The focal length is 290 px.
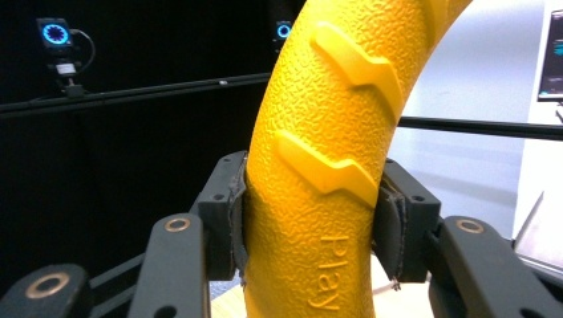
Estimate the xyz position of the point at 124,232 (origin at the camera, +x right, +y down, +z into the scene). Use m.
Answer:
(-0.633, 0.299, 1.159)

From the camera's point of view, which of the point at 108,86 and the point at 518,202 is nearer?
the point at 108,86

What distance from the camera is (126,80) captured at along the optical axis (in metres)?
1.034

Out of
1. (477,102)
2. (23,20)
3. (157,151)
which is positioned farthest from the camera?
(477,102)

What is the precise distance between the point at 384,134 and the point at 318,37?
3.1 cm

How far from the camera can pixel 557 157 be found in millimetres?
1826

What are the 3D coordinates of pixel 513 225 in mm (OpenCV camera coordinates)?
(1169, 340, 1441)

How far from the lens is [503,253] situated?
61 millimetres

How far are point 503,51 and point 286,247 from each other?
5.288 feet

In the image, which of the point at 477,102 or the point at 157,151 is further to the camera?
the point at 477,102

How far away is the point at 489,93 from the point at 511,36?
24.7cm

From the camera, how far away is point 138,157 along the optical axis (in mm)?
1134

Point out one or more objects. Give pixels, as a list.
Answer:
- ring (325, 199)

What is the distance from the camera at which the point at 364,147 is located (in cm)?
7.6

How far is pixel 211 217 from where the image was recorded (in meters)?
0.075

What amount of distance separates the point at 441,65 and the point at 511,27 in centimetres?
29.8

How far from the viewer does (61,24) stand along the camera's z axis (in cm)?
83.9

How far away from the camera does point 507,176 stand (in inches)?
54.73
